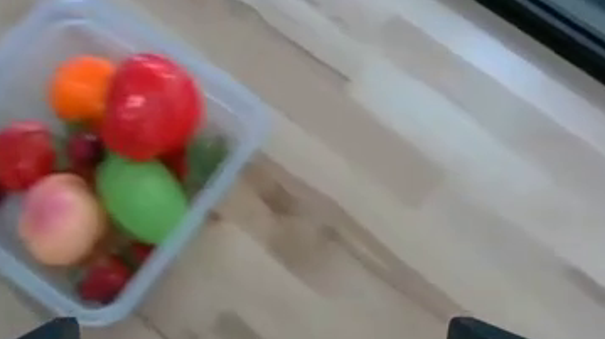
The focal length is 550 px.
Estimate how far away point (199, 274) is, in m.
0.36
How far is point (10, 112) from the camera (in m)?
0.40
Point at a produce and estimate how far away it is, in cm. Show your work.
Location: (139, 189)
Edges: (113, 220), (166, 167)
Size in the image = sqrt((166 - 113)**2 + (220 - 167)**2) = 75 px
Physical size ~ 4.5 cm
Distance = focal length * physical size / size in the image = 550 * 4.5 / 75 = 33.0 cm
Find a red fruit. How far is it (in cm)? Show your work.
Location: (22, 145)
Edges: (21, 122), (21, 189)
Size in the image = 189 - 122 = 67 px
Physical size ~ 4.3 cm
Distance = focal length * physical size / size in the image = 550 * 4.3 / 67 = 35.3 cm
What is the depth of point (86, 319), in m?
0.28
